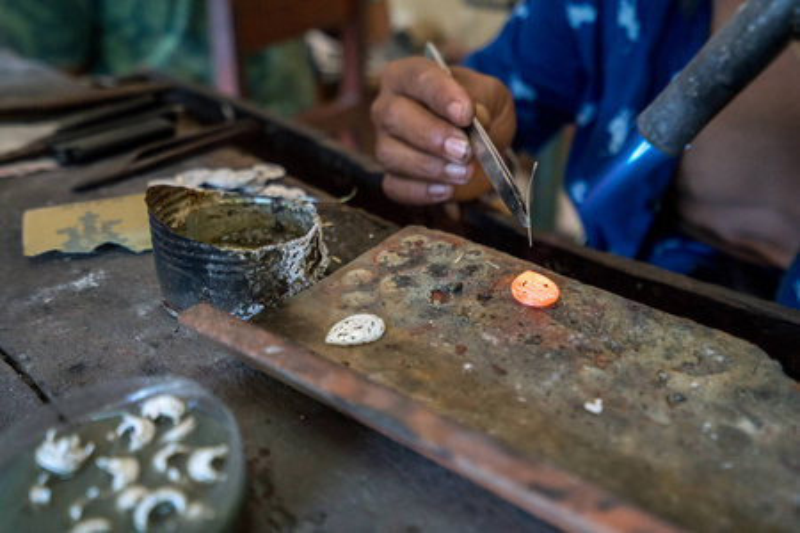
> Need depth of the yellow paper from the camera.
(A) 34.0 inches (B) 23.6 inches
B
> Need depth of the orange disc from the camera.
(A) 8.8 inches (B) 19.0 inches
B
> Need depth of the round metal container from the camera.
(A) 39.2 inches (B) 18.9 inches
B
> Need depth of the metal tweezers at (x=495, y=162) from the camera.
(A) 21.4 inches (B) 101.5 inches (C) 46.6 inches (D) 9.8 inches
A
> Need depth of the point at (x=594, y=397) from the camera.
(A) 17.1 inches (B) 5.5 inches (C) 9.7 inches
A
> Need depth of the point at (x=486, y=448) from the camera.
(A) 4.7 inches (B) 15.7 inches (C) 28.6 inches (D) 8.6 inches
B
> Which is more close to camera, the point at (x=155, y=128) or the point at (x=185, y=443)?
(A) the point at (x=155, y=128) (B) the point at (x=185, y=443)
B
